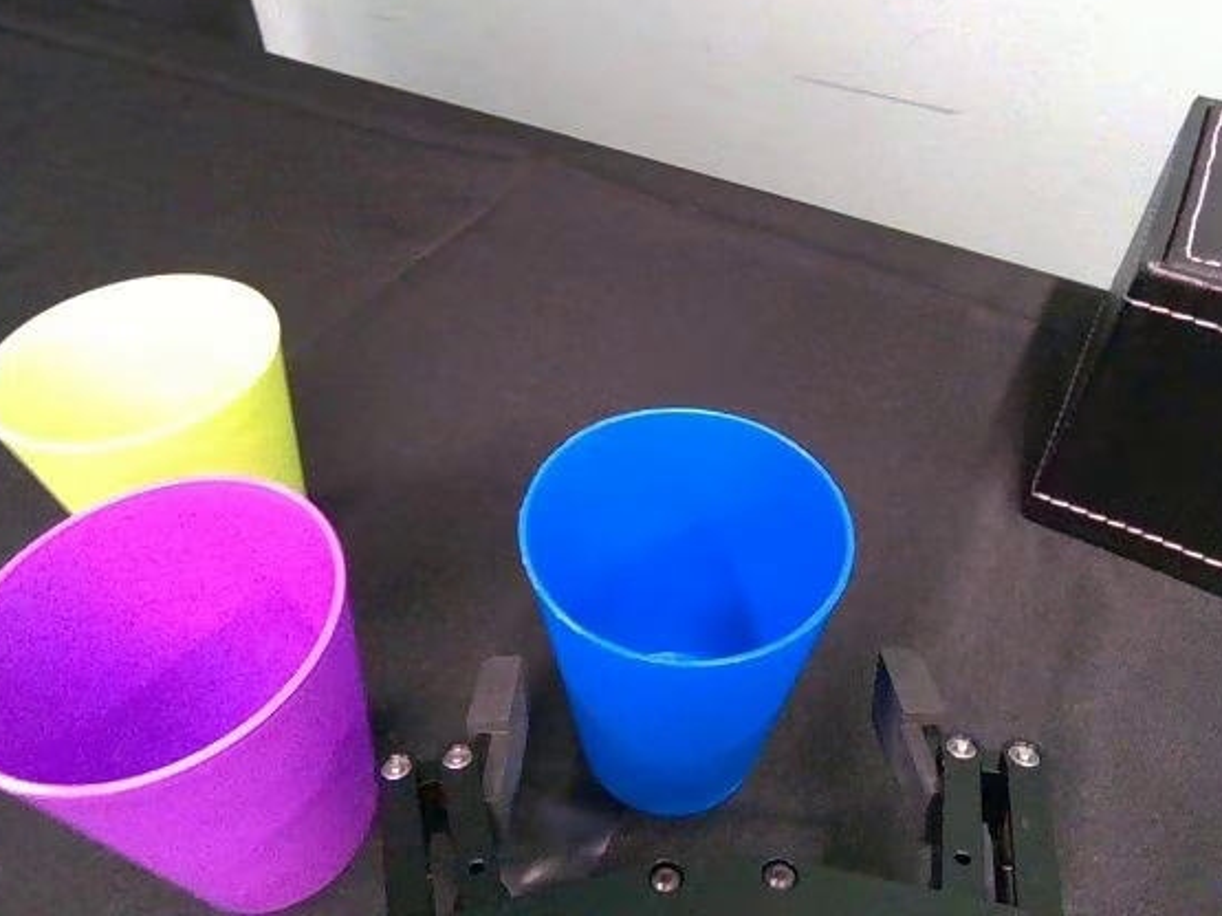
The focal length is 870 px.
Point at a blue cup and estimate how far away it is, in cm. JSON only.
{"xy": [685, 606], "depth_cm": 22.5}
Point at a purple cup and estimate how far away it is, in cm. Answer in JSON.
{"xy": [159, 681], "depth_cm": 18.9}
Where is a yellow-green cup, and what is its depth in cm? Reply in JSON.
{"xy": [137, 386], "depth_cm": 22.8}
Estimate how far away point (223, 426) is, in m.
0.19
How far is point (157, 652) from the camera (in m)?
0.19
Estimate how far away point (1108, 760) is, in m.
0.22
